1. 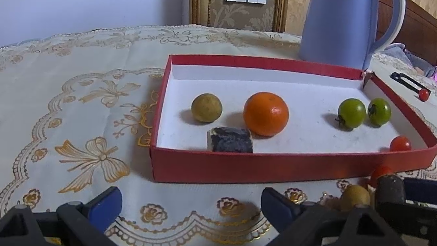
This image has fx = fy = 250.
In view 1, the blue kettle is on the right.
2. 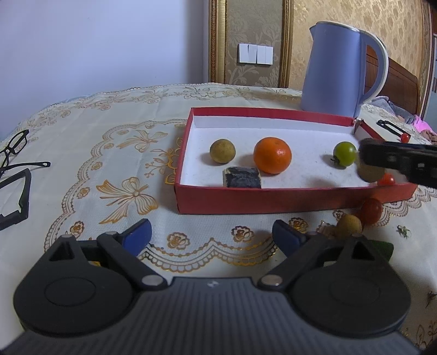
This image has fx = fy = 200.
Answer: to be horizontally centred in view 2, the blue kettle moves left.
